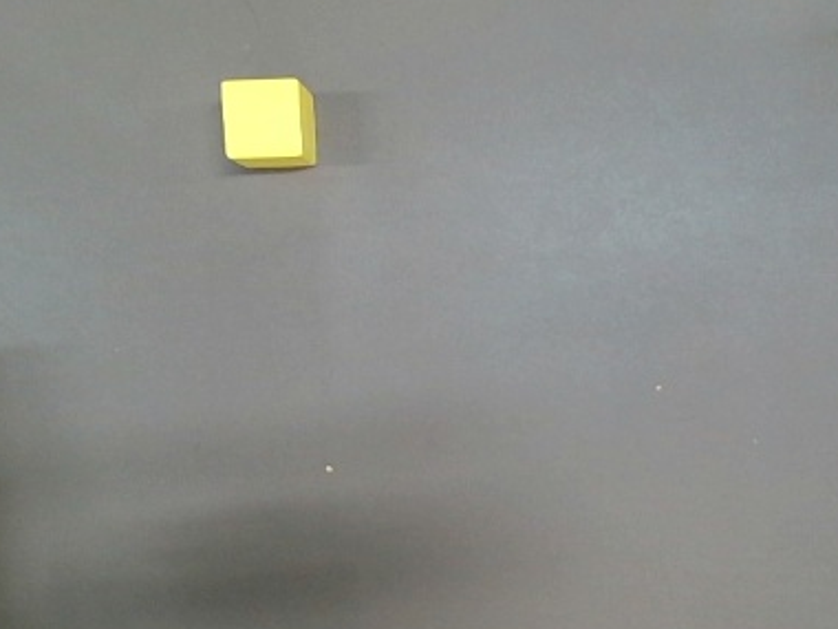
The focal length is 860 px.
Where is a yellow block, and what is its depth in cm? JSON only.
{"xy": [270, 124], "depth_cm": 54.0}
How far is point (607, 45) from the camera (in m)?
0.588
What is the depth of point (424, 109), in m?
0.590
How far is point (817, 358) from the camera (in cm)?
61.7
